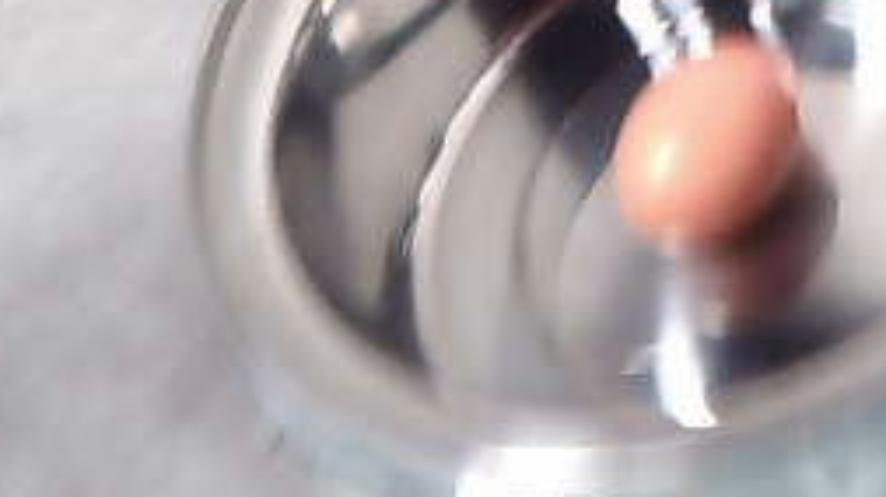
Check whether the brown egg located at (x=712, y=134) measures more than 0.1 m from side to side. No.
